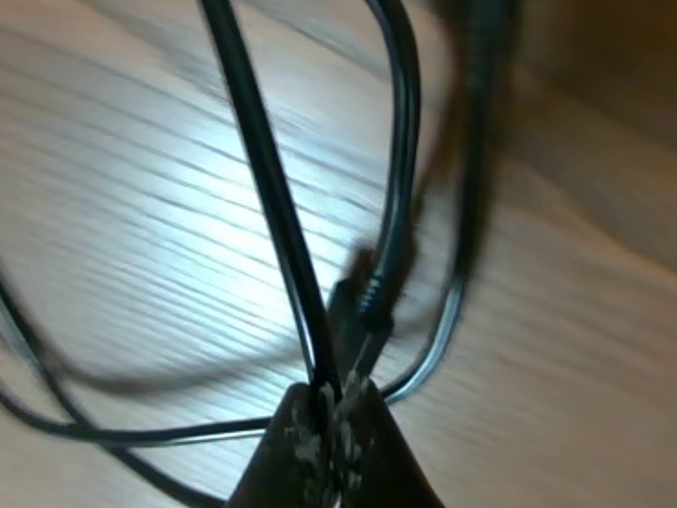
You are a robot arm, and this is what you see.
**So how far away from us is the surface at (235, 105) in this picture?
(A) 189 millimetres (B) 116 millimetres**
(B)

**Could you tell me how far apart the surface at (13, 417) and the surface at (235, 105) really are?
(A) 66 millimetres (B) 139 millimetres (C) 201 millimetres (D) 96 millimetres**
(B)

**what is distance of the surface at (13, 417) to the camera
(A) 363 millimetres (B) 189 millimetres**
(B)

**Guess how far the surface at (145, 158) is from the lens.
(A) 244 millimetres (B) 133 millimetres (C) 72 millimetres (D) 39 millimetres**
(B)

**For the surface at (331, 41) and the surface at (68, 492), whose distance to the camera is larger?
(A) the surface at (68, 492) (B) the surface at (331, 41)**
(A)

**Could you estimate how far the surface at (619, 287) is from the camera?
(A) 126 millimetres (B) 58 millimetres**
(A)

